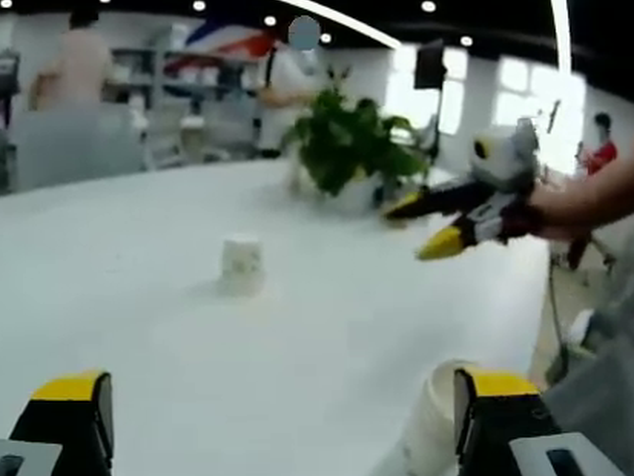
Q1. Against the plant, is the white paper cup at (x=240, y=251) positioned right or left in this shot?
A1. Left

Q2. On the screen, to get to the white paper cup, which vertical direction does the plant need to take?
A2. Down

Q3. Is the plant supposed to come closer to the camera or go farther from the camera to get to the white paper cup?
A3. Closer

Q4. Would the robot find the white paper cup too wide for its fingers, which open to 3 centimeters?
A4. Yes

